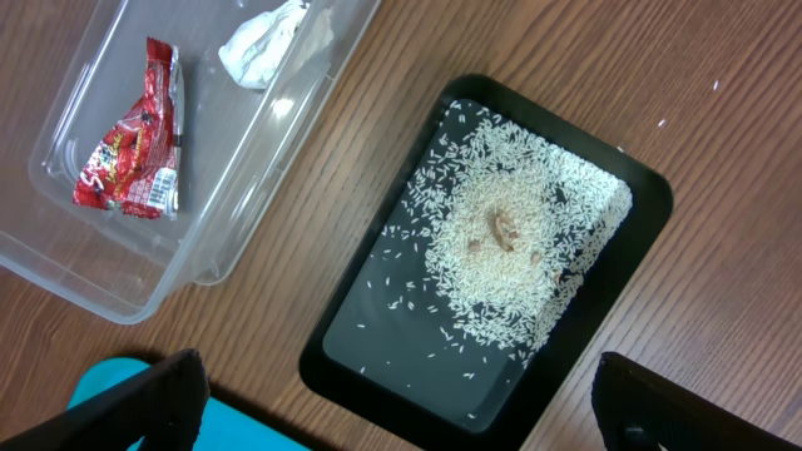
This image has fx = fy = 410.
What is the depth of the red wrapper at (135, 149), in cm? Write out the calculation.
Physical span: about 13.1 cm
Opposite edges: (123, 212), (157, 40)
Span in pixels = sqrt((157 - 123)^2 + (212 - 40)^2) = 175 px
Depth = focal length * physical span / span in pixels = 410 * 13.1 / 175 = 30.7 cm
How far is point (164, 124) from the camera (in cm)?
30.3
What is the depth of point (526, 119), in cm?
31.5
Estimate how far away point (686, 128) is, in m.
0.319
